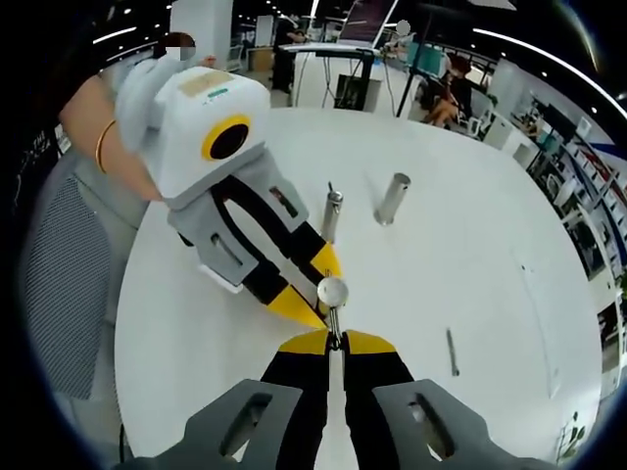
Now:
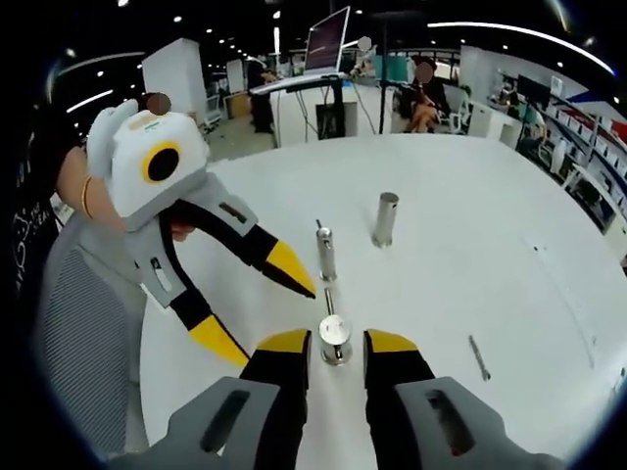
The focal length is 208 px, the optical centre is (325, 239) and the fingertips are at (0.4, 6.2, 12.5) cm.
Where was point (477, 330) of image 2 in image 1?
[455, 326]
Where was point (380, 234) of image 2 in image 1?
[384, 211]
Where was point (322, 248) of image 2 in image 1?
[330, 211]
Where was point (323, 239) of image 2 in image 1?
[333, 202]
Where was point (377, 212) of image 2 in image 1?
[387, 189]
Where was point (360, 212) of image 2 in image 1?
[366, 184]
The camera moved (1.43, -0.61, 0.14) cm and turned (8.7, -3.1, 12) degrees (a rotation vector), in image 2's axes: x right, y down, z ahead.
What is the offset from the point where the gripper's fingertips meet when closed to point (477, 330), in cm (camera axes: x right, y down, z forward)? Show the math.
Same point in image 1: (455, 326)
Lens distortion: too large to triangulate
Estimated depth: about 15.2 cm
Right of the camera: about 15.2 cm
Down from the camera: about 9.1 cm
Offset = (right, down, depth) - fingertips = (15.2, 9.1, 15.2) - (0.4, 6.2, 12.5) = (14.8, 2.9, 2.7) cm
Would the fingertips close on that exact spot? no
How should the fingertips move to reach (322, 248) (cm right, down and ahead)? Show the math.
Same point in image 1: (330, 211)
Lens distortion: small
Without the rotation = (330, 211) rotated by (-8.7, 3.1, -12) degrees = (339, 241)
Disparity in x = 339 - 322 = 17 px
Pixels from centre = 339 - 325 = 14 px
Depth = (focal length * move right - pixels from centre * move ahead) / disparity = (208 * 1.43 - 14 * 0.14) / 17 = (297.44 - 1.96) / 17 = 295.48 / 17 = 17.4 cm
Right of the camera = (x - centre x) * depth / focal length = (322 - 325) * 17.4 / 208 = -0.3 cm
Down from the camera = (y - centre y) * depth / focal length = (248 - 239) * 17.4 / 208 = 0.8 cm
Offset = (right, down, depth) - fingertips = (-0.3, 0.8, 17.4) - (0.4, 6.2, 12.5) = (-0.7, -5.4, 4.9) cm
Would the fingertips close on that exact spot? no
